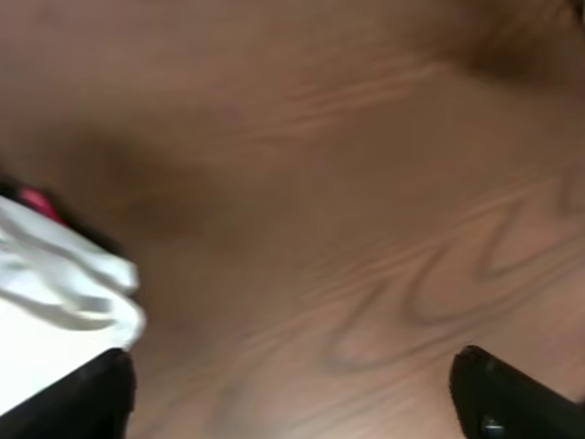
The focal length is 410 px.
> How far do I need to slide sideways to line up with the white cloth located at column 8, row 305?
left: 6.8 inches
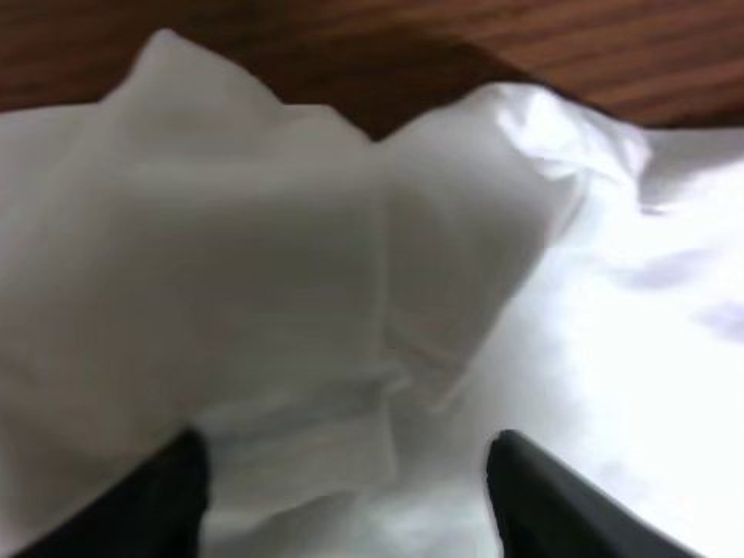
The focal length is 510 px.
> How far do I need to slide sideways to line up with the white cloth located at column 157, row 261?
left: 1.5 inches
